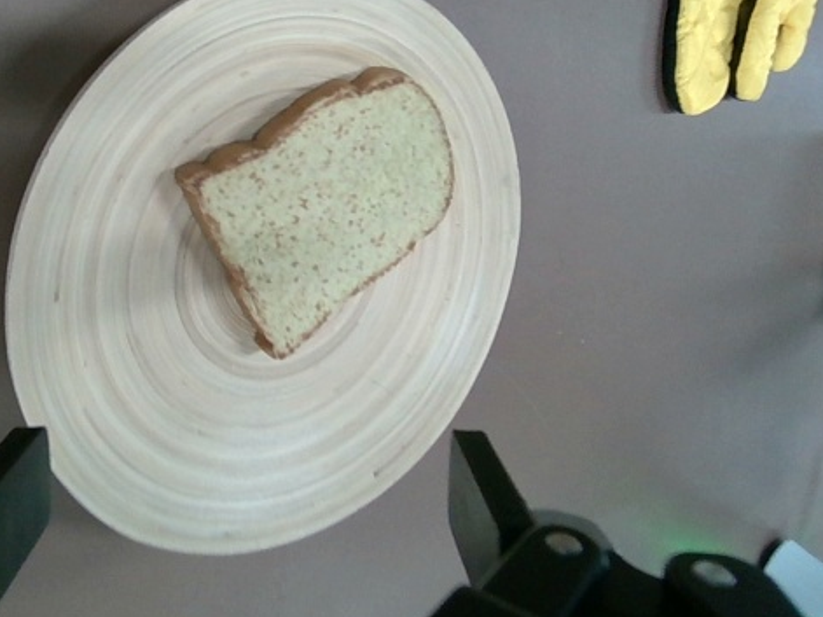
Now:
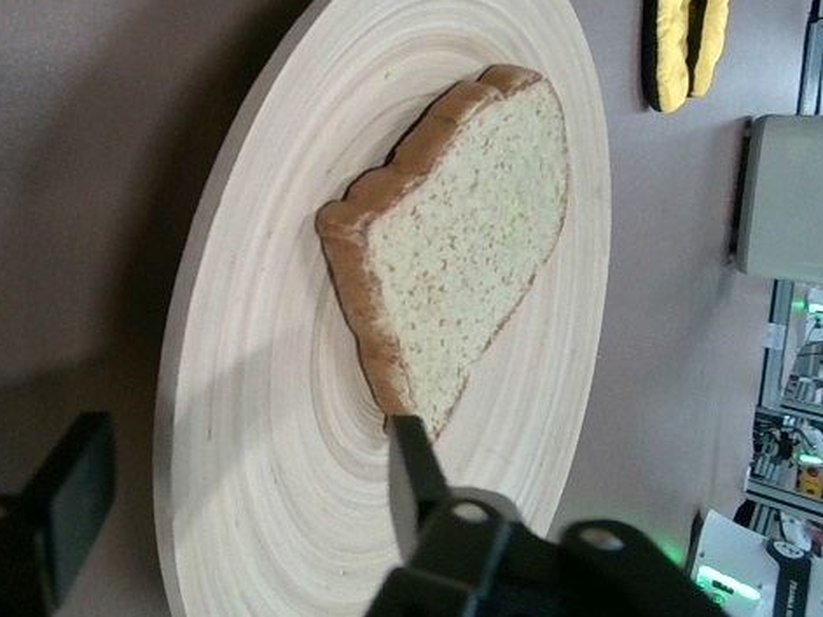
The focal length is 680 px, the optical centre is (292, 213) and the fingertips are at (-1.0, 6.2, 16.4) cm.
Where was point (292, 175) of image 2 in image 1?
[142, 140]
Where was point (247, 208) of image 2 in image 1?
[87, 158]
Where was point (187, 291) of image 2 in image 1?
[24, 205]
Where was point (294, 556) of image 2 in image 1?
[148, 406]
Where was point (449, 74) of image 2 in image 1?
[323, 73]
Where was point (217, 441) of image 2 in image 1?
[66, 306]
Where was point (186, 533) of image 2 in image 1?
[25, 356]
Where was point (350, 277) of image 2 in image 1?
[198, 217]
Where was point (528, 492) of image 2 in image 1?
[408, 423]
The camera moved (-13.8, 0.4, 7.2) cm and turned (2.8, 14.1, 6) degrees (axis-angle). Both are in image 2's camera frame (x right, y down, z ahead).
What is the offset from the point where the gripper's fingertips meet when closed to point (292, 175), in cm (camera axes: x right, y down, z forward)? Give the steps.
Match in image 1: (142, 140)
Lens distortion: small
Without the rotation = (142, 140) rotated by (-2.8, -14.1, -6) degrees = (-52, 195)
Disparity in x = -52 - 292 = -344 px
Pixels from centre = -52 - 292 = -344 px
Depth = (focal length · move right - pixels from centre · move ahead) / disparity = (680 · (-13.8) - (-344) · 7.2) / (-344) = (-9384 - (-2476.8)) / (-344) = -6907.2 / (-344) = 20.1 cm
Right of the camera = (x - centre x) · depth / focal length = (292 - 292) · 20.1 / 680 = 0.0 cm
Down from the camera = (y - centre y) · depth / focal length = (175 - 213) · 20.1 / 680 = -1.1 cm
From the fingertips = (right, down, depth) - fingertips = (0.0, -1.1, 20.1) - (-1.0, 6.2, 16.4) = (1.0, -7.3, 3.7) cm
Between the fingers? no
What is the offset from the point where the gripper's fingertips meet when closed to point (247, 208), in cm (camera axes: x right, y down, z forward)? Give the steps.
Match in image 1: (87, 158)
Lens distortion: small
Without the rotation = (87, 158) rotated by (-2.8, -14.1, -6) degrees = (-117, 221)
Disparity in x = -117 - 247 = -364 px
Pixels from centre = -117 - 292 = -409 px
Depth = (focal length · move right - pixels from centre · move ahead) / disparity = (680 · (-13.8) - (-409) · 7.2) / (-364) = (-9384 - (-2944.8)) / (-364) = -6439.2 / (-364) = 17.7 cm
Right of the camera = (x - centre x) · depth / focal length = (247 - 292) · 17.7 / 680 = -1.2 cm
Down from the camera = (y - centre y) · depth / focal length = (208 - 213) · 17.7 / 680 = -0.1 cm
From the fingertips = (right, down, depth) - fingertips = (-1.2, -0.1, 17.7) - (-1.0, 6.2, 16.4) = (-0.2, -6.3, 1.3) cm
Between the fingers? no
